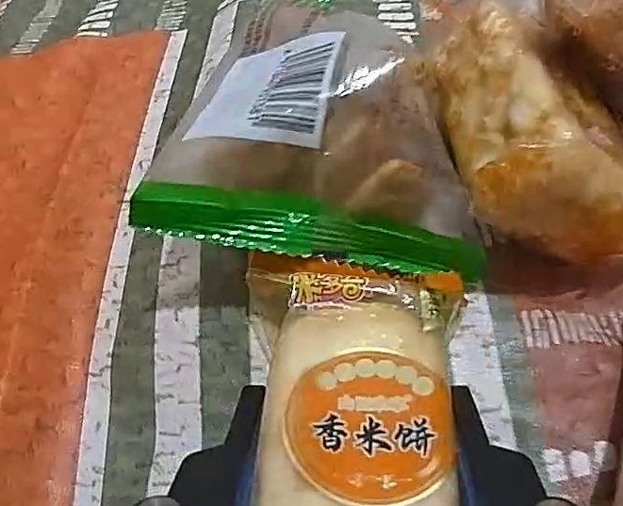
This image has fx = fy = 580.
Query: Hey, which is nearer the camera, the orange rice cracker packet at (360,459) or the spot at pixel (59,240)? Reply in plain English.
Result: From the camera's viewpoint, the closer of the orange rice cracker packet at (360,459) and the spot at pixel (59,240) is the orange rice cracker packet at (360,459).
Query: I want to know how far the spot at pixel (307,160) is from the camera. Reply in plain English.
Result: In this image, the depth of the spot at pixel (307,160) is roughly 0.119 meters.
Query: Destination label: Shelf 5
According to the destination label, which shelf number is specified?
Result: Shelf 5.
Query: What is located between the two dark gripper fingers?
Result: A clear packet with a round orange label is between the gripper fingers.
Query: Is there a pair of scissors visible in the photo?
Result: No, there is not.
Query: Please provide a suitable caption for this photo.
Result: Packaged snacks rest on a patterned cloth in front of a gripper.
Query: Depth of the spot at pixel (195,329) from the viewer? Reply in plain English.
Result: The spot at pixel (195,329) appears at a camera distance of 0.138 meters.
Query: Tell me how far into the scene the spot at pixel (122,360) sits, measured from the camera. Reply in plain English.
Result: The spot at pixel (122,360) lies at roughly 0.134 meters from the camera.
